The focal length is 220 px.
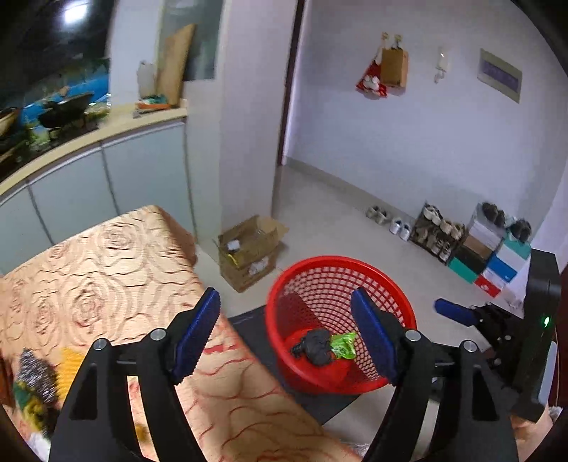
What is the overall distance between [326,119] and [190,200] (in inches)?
58.86

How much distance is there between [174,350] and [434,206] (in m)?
1.898

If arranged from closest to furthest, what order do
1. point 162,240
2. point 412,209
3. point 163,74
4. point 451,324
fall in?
point 162,240, point 163,74, point 451,324, point 412,209

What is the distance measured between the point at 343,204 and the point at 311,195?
0.954 feet

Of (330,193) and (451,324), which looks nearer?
(451,324)

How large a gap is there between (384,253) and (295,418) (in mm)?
1428

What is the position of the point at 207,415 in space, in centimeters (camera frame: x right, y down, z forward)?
(-6.9, 16.2, 13.9)

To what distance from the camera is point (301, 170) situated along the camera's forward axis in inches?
89.85

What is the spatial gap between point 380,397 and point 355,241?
1028 millimetres

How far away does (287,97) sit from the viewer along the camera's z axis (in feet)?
6.125

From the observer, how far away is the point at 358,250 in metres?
1.403

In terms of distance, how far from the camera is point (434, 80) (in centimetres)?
100.9

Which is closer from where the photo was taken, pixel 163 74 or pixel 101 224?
pixel 101 224

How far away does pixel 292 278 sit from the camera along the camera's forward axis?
305mm

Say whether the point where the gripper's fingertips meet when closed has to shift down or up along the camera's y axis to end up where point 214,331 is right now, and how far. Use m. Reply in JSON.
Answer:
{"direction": "down", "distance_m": 0.066}

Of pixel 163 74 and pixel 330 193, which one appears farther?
pixel 330 193

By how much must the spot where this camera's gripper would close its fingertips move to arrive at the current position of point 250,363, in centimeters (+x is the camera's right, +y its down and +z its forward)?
(-3.2, 9.1, 5.9)

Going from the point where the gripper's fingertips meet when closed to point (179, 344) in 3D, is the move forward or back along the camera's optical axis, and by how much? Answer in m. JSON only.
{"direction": "back", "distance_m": 0.062}

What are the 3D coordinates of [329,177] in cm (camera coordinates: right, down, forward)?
(45.3, -58.2, 210.1)

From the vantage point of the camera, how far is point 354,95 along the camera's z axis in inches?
60.09

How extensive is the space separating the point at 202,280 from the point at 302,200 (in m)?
1.069

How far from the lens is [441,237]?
136.2 cm

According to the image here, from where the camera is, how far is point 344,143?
1.838 m

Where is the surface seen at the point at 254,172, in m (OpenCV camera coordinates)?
(-0.127, -0.280, 0.925)

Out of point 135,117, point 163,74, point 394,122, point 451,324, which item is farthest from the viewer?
point 394,122

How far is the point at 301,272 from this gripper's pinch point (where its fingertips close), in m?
0.189

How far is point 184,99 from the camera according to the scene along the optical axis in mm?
735
